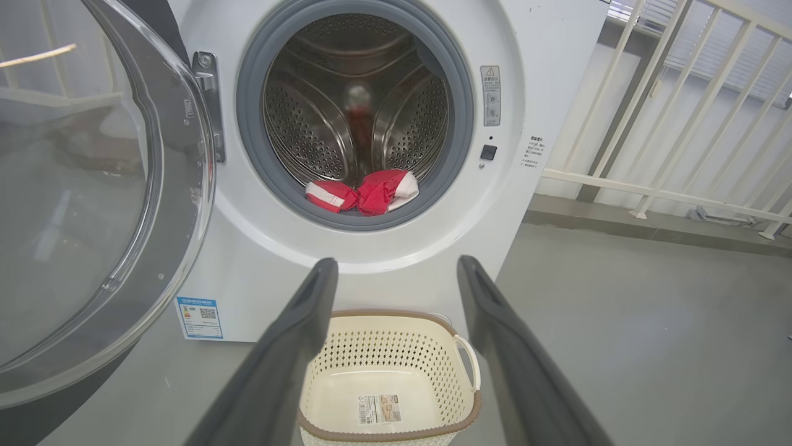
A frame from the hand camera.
In the real scene, the cloth at pixel 328,194 and the basket at pixel 391,394 are separated by 41.6 cm, point to point.
To fit around the small blue label, the fingers should spread 7.2 cm.
Of the small blue label and the metal hinge, the more distant from the viewpoint is the small blue label.
The range from the camera to the basket is 60.8 cm.
